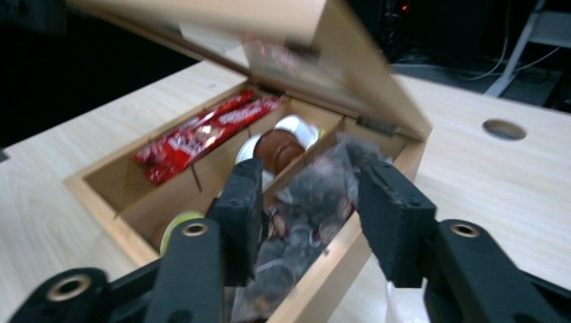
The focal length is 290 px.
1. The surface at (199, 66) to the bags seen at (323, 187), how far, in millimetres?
It comes to 479 mm.
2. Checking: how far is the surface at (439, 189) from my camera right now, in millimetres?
317 mm from the camera.
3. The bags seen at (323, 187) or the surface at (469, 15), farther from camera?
I think the surface at (469, 15).
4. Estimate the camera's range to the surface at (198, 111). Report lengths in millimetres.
Around 320 mm.
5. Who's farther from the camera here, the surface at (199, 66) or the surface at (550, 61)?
The surface at (550, 61) is deeper.
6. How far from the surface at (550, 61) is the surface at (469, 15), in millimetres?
About 643 mm.
